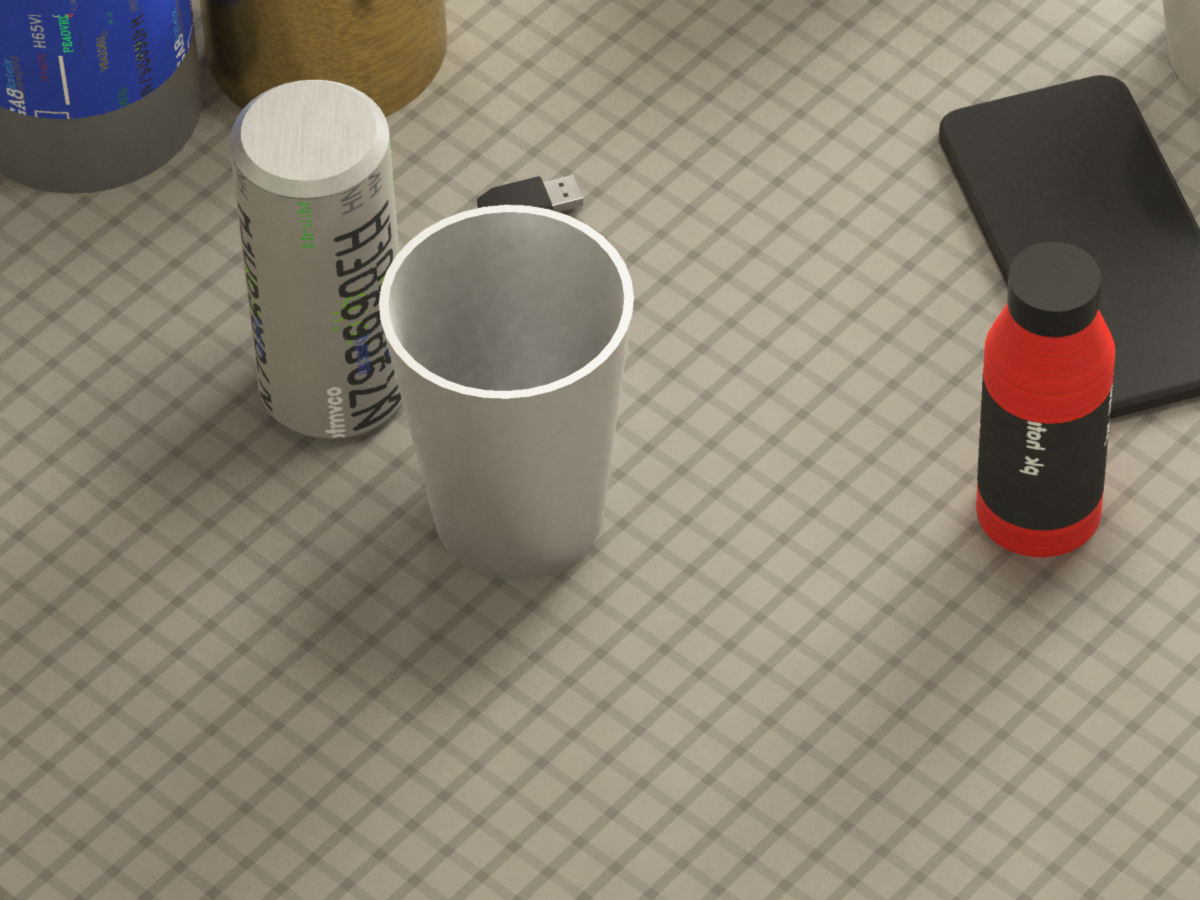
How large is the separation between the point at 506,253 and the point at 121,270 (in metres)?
0.19

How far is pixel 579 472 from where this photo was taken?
1.70 metres

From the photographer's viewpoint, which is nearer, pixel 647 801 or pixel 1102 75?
pixel 647 801

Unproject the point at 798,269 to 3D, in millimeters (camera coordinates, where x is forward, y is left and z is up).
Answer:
(1822, -71, 65)

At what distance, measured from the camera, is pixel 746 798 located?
1.68 meters

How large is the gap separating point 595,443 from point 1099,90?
0.28 meters

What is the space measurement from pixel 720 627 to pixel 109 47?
0.998 ft

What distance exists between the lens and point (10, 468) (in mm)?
1774

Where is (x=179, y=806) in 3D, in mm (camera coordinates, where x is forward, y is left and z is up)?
(1682, 139, -118)

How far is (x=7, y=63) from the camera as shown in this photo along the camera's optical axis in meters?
1.80

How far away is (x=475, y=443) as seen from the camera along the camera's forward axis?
1.67m

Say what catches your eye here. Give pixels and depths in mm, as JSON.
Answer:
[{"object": "can", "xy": [317, 254], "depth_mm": 1697}, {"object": "cup", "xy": [511, 334], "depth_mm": 1732}]

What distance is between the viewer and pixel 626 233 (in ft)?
6.02

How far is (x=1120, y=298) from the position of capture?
5.903 ft

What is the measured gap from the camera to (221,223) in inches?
72.55

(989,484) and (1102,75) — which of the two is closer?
(989,484)

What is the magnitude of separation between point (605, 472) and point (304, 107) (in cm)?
15.9
